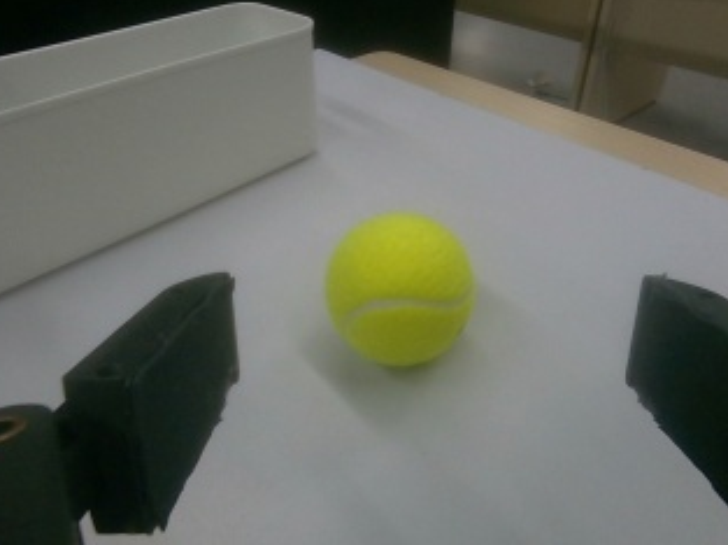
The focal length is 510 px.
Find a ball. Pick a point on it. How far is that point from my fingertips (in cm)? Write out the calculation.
Where the fingertips would meet: pixel (425, 294), depth ≈ 11.2 cm
Ball: pixel (401, 289), depth ≈ 19.9 cm
Ahead = object depth - fingertip depth = 19.9 - 11.2 = 8.7 cm
Right of the fingertips ≈ -0.3 cm
Down from the fingertips ≈ 0.3 cm
Straight-line distance = √(ahead² + right² + down²) = √(8.7² + (-0.3)² + 0.3²) = 8.7 cm
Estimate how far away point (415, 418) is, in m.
0.218
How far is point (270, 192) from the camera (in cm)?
35.7
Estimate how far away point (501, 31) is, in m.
2.825
